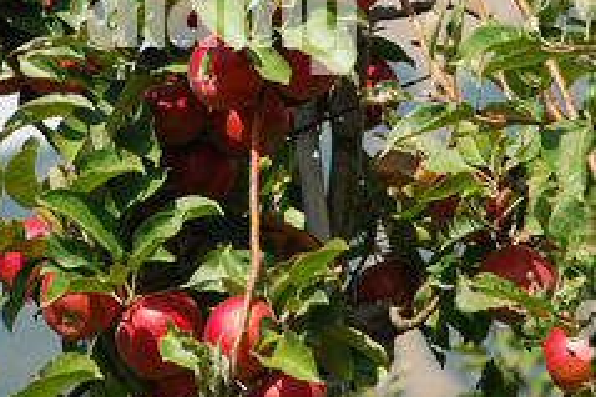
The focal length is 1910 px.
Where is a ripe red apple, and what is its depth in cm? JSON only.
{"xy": [153, 328], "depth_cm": 150.5}
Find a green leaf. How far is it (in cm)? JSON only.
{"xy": [48, 390], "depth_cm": 149.4}
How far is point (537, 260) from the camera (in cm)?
161.6
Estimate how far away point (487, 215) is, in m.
1.69
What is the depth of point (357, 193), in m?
1.69
